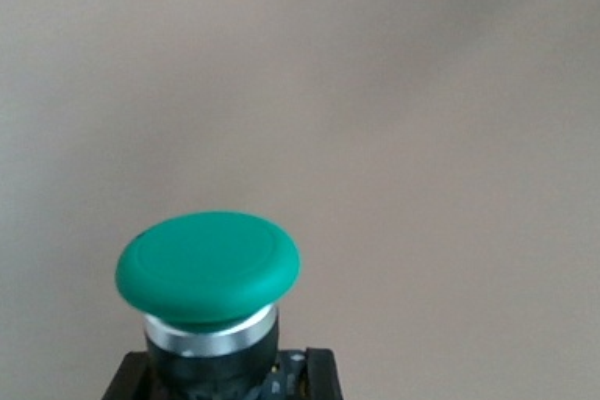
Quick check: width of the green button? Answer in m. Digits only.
0.037
